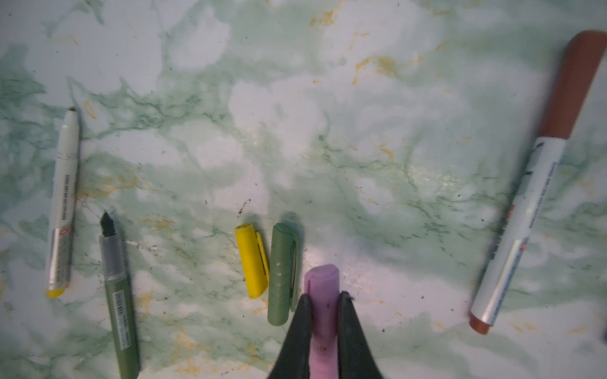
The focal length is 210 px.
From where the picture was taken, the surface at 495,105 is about 0.11 meters away.
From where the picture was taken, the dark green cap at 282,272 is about 0.12 meters away.
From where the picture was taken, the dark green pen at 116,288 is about 0.14 meters away.
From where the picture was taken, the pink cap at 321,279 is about 0.09 meters away.
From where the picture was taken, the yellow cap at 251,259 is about 0.13 meters away.
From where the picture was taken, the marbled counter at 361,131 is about 0.12 meters away.
